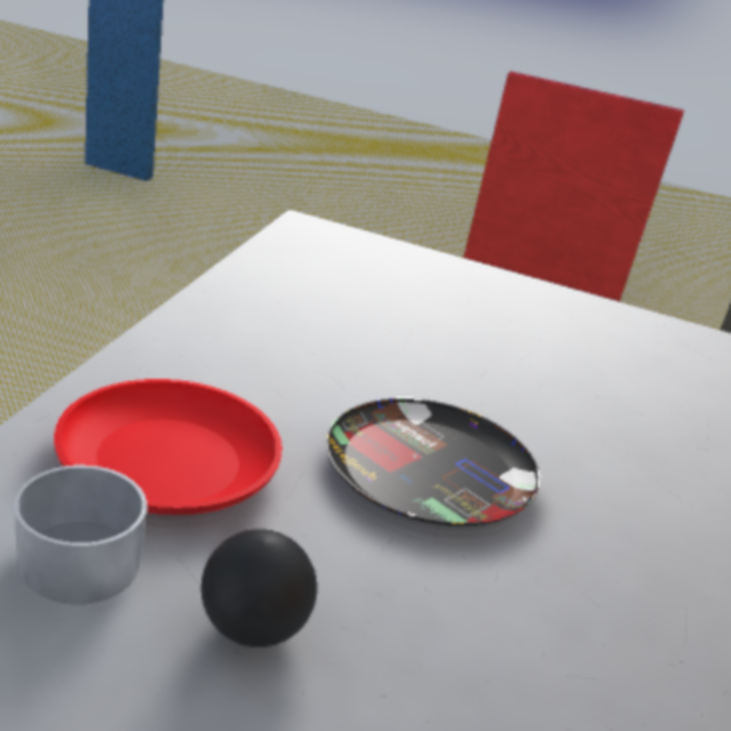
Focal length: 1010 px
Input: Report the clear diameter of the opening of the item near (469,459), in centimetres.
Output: ~15.7 centimetres
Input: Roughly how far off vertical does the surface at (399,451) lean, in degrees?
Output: ~90°
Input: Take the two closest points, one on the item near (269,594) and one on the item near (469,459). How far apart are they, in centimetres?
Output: ~11.1 centimetres
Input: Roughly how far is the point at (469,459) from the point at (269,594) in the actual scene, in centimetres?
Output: ~27.9 centimetres
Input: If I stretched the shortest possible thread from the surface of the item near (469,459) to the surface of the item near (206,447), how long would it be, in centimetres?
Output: ~3.5 centimetres
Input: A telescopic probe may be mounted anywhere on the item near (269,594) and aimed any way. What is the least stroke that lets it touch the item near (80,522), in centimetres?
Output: ~4.5 centimetres
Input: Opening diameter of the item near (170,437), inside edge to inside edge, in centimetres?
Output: ~15.1 centimetres
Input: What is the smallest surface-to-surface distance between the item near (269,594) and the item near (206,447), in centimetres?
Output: ~6.1 centimetres
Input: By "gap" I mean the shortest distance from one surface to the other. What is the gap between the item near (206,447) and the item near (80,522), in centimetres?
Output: ~0.6 centimetres
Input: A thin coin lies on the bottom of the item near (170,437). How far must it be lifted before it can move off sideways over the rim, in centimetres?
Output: ~1.9 centimetres
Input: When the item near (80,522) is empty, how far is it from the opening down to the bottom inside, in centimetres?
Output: ~4.2 centimetres
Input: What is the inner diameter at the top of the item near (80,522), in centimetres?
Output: ~7.2 centimetres
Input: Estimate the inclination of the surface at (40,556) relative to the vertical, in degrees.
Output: ~1°
